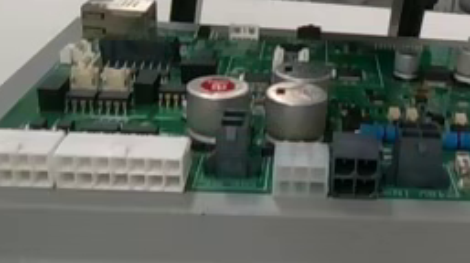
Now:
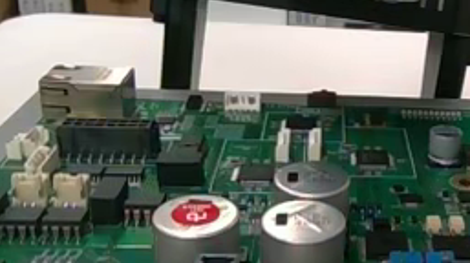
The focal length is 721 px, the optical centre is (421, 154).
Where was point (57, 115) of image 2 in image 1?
[95, 35]
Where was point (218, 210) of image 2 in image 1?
[234, 85]
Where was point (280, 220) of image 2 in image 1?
[280, 92]
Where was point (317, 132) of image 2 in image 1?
[305, 51]
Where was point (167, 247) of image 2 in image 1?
[197, 106]
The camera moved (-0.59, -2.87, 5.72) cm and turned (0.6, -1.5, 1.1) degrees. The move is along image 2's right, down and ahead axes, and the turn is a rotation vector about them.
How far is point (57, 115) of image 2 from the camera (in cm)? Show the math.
Match in image 1: (95, 35)
Lens distortion: small
Corrected for the turn = (95, 35) rotated by (-0.6, 1.5, -1.1) degrees = (116, 50)
Shift in y = 50 - 115 = -65 px
Pixels from centre = 50 - 154 = -104 px
Depth = (focal length * move down - pixels from centre * move ahead) / shift = (721 * (-2.87) - (-104) * 5.72) / (-65) = (-2069.27 - (-594.88)) / (-65) = -1474.39 / (-65) = 22.7 cm
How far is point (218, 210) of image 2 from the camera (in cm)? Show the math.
Match in image 1: (234, 85)
Lens distortion: small
Corrected for the turn = (234, 85) rotated by (-0.6, 1.5, -1.1) degrees = (253, 96)
Shift in y = 96 - 210 = -114 px
Pixels from centre = 96 - 154 = -58 px
Depth = (focal length * move down - pixels from centre * move ahead) / shift = (721 * (-2.87) - (-58) * 5.72) / (-114) = (-2069.27 - (-331.76)) / (-114) = -1737.51 / (-114) = 15.2 cm
